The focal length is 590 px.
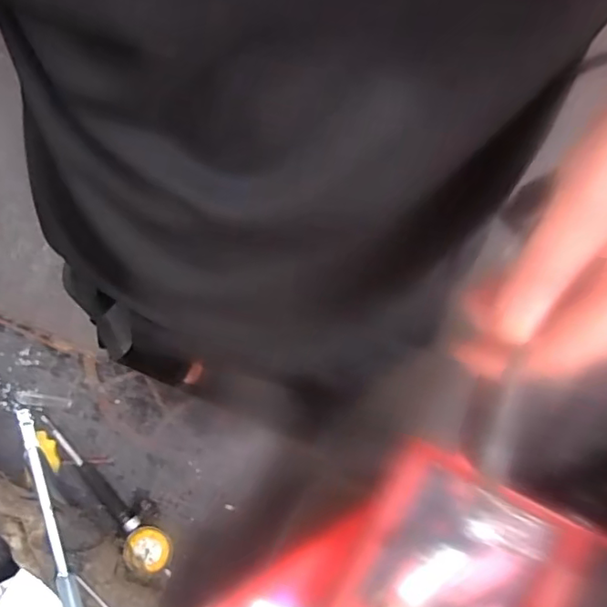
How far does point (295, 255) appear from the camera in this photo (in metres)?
0.323

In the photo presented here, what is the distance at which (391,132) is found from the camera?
278 mm

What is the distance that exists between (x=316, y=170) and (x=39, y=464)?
0.306 m

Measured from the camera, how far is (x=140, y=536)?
45.0 cm

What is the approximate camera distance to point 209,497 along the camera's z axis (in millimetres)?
487

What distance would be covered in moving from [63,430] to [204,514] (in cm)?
14.5

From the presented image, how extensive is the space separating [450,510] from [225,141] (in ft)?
1.004

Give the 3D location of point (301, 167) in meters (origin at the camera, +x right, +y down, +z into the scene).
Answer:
(-0.005, -0.058, 0.287)

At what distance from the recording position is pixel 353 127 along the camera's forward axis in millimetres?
275

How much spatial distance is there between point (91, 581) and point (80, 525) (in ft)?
0.151

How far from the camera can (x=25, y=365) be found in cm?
49.9

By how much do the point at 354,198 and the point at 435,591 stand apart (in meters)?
0.285

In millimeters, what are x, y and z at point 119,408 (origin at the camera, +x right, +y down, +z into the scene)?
(-166, 94, 503)

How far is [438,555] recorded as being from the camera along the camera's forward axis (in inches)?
16.66

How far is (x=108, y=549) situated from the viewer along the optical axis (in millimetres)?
428

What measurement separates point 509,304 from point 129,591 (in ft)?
1.146

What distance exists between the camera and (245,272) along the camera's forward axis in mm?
333

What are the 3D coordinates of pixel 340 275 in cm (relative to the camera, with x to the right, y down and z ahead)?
(1.6, -1.2, 34.0)
